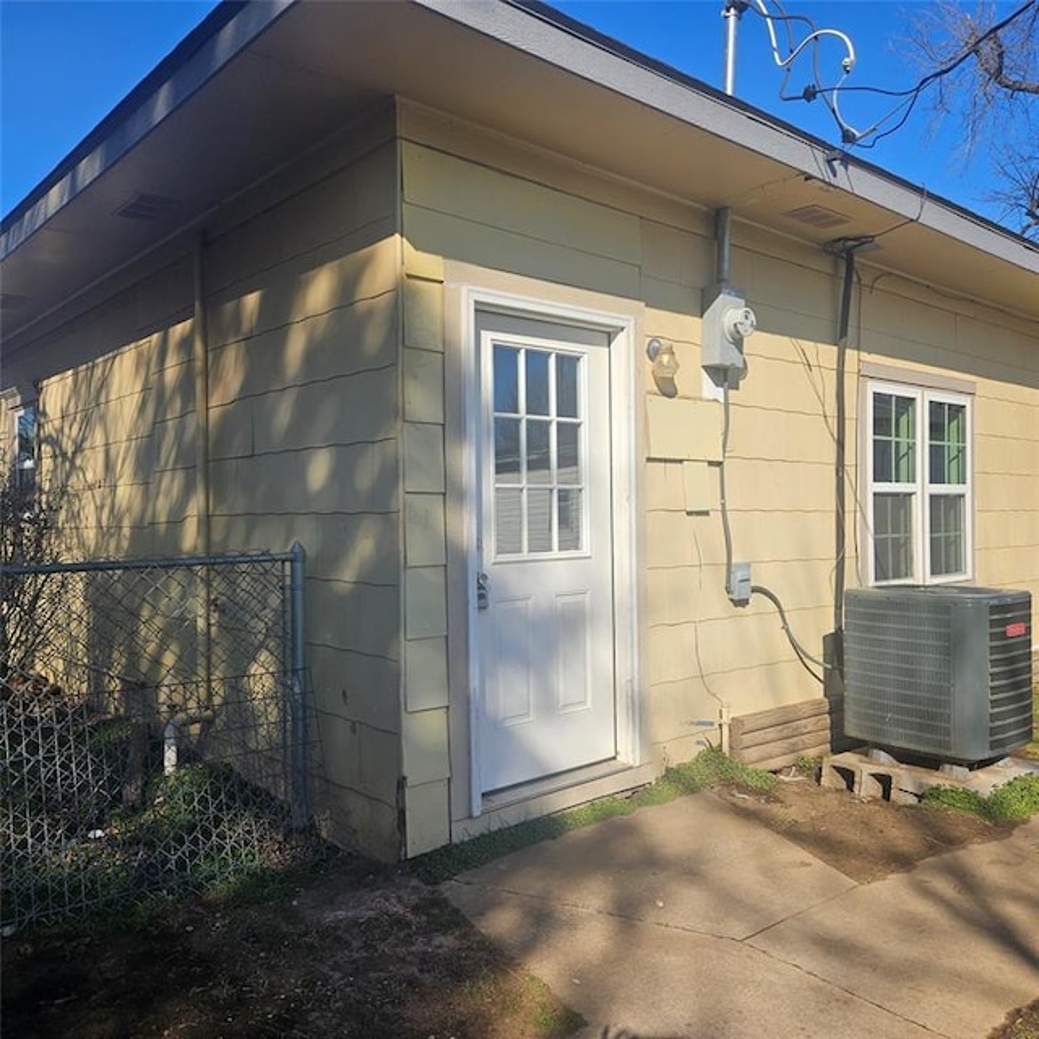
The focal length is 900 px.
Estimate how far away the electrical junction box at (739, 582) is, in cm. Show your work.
Edges: (739, 562), (739, 607)
True size ≈ 24.5 cm
Size in pixels = 607 - 562 = 45 px
Distance = focal length × true size / size in pixels = 900 × 24.5 / 45 = 490.0 cm
